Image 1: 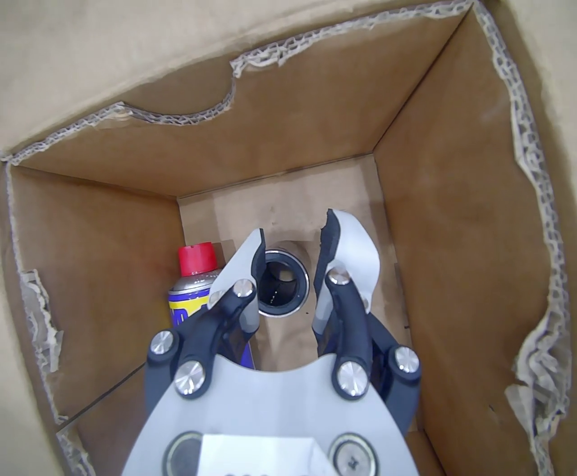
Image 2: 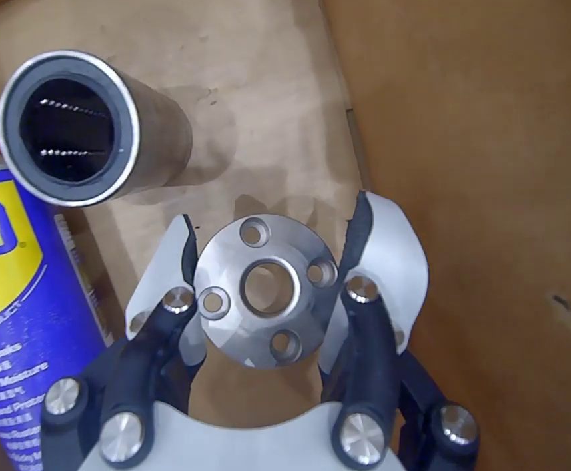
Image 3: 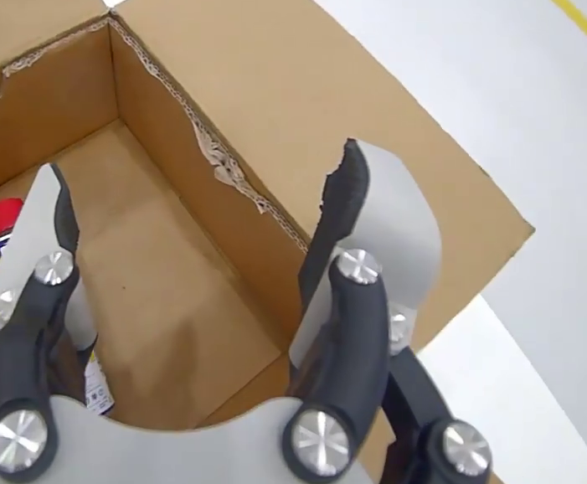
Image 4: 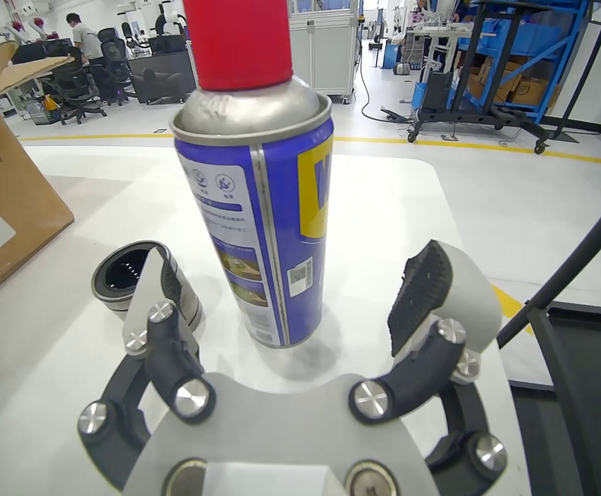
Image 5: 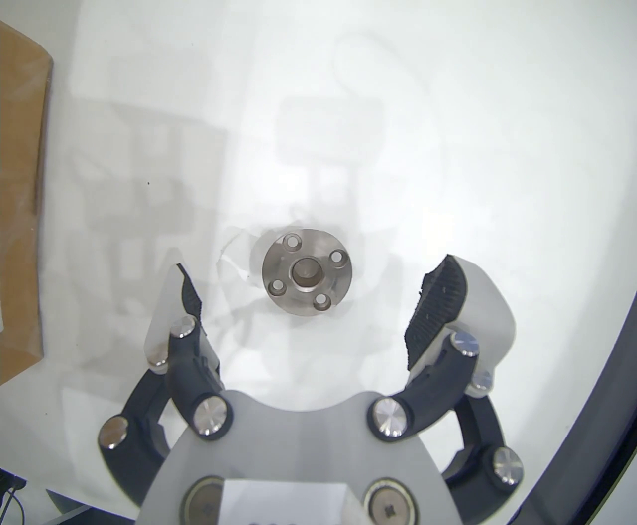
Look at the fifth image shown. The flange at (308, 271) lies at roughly 0.150 m from the camera.
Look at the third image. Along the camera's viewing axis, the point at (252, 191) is 0.271 m out.
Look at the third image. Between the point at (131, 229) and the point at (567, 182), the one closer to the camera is the point at (131, 229).
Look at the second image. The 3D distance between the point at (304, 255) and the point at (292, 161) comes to 0.070 m.
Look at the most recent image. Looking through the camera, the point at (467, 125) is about 0.155 m away.
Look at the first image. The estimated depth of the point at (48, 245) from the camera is 0.119 m.
